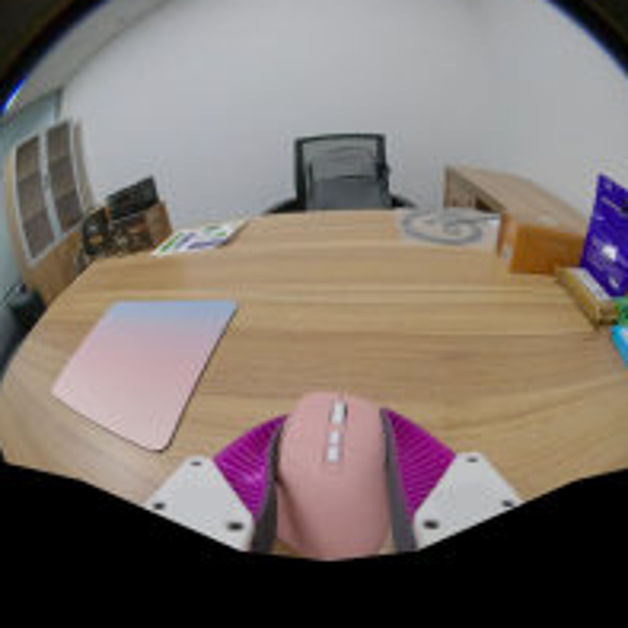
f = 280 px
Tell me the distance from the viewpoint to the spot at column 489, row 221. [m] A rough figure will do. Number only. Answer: 0.47
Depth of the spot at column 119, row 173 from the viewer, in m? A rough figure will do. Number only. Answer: 1.63
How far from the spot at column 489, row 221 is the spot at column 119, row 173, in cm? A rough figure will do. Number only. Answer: 248
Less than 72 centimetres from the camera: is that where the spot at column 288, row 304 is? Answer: yes
